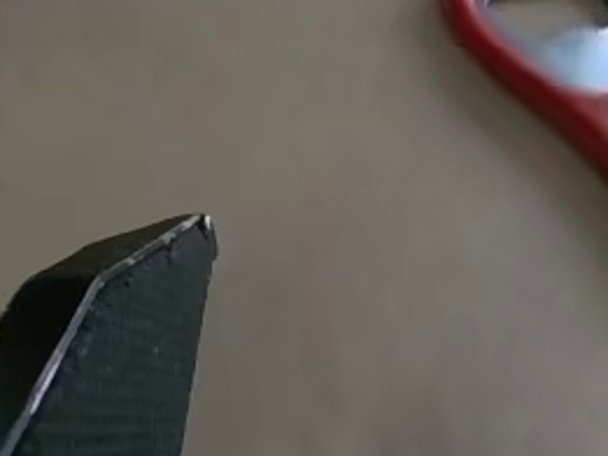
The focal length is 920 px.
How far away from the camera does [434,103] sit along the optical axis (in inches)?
6.12

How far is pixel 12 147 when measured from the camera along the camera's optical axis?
14.3 centimetres

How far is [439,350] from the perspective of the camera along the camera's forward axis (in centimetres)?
12.3

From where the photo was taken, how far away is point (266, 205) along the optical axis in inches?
5.41

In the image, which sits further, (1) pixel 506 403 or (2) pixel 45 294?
(1) pixel 506 403

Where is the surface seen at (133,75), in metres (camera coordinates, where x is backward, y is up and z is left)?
(-0.155, 0.025, 0.028)

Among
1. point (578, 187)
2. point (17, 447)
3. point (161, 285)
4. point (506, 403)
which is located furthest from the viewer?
point (578, 187)

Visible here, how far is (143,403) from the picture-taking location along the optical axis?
0.271 ft

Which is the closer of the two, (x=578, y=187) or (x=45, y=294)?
(x=45, y=294)

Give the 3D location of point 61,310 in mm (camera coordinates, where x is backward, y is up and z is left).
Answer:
(-75, -6, 18)

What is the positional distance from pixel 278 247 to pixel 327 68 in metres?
0.04

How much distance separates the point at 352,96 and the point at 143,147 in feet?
0.12

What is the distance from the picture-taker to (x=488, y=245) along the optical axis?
136 mm

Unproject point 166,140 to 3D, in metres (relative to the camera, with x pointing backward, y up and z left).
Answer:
(-0.145, 0.014, 0.021)

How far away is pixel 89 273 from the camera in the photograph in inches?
3.10

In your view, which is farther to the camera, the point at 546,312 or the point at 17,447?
the point at 546,312

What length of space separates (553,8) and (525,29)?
11 mm

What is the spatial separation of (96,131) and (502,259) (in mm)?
65

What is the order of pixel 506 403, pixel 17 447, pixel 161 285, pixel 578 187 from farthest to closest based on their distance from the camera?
1. pixel 578 187
2. pixel 506 403
3. pixel 161 285
4. pixel 17 447

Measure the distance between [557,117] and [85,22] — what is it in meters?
0.08

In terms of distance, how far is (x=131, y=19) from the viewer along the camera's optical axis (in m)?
0.16

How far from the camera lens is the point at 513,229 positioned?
0.14 m

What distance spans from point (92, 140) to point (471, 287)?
0.06 m
